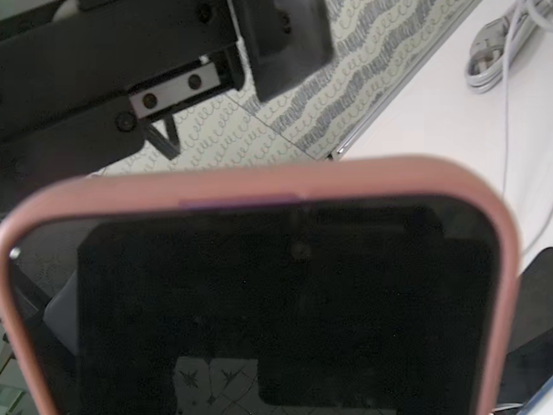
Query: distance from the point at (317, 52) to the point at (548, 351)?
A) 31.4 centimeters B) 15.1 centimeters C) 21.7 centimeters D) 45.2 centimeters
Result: A
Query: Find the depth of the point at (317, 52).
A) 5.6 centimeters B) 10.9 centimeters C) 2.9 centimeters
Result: B
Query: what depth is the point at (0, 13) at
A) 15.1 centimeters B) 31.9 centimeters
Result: A
